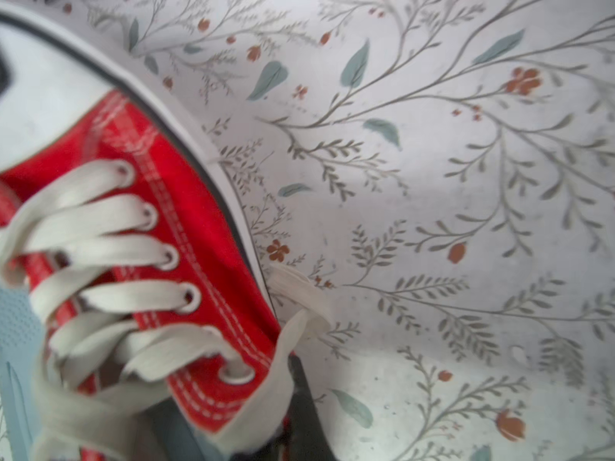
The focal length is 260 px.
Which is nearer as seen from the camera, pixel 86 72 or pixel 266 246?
pixel 86 72

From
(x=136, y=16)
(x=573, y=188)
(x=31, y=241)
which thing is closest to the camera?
(x=31, y=241)

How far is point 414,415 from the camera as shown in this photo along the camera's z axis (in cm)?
14.6

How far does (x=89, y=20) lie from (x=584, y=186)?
15.61 inches

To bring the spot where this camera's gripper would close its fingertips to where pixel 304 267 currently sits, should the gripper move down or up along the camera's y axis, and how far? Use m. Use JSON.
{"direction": "up", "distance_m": 0.027}

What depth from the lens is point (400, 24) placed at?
168mm

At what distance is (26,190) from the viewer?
3.06 inches

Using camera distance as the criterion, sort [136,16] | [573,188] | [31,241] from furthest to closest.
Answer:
[136,16] > [573,188] > [31,241]

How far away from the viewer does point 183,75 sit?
0.198 meters

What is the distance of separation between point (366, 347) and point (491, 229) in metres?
0.090

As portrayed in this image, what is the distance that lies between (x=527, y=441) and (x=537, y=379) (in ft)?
0.090

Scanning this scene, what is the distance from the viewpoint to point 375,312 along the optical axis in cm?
15.4

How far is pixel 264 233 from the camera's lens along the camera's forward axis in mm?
171

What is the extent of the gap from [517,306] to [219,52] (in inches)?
9.68

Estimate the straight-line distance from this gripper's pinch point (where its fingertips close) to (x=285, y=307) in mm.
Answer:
52

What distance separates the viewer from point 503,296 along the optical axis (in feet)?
0.471

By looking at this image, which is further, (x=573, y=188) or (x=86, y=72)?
(x=573, y=188)

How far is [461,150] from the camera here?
0.154 metres

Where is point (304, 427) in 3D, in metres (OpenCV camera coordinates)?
(-0.001, 0.045, 0.064)

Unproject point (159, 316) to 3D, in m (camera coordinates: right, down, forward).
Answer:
(-0.050, 0.027, 0.083)

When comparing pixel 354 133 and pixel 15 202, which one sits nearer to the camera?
pixel 15 202

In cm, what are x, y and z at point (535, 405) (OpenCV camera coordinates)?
(10.9, 7.9, 13.7)

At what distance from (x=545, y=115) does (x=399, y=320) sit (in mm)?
128

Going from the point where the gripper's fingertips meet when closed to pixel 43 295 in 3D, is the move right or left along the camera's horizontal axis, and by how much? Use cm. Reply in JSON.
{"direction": "left", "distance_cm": 7.3}

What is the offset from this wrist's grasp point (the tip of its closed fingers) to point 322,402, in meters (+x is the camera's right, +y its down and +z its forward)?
(0.017, 0.045, 0.059)

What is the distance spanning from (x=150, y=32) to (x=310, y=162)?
187 millimetres

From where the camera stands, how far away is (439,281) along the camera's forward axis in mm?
150
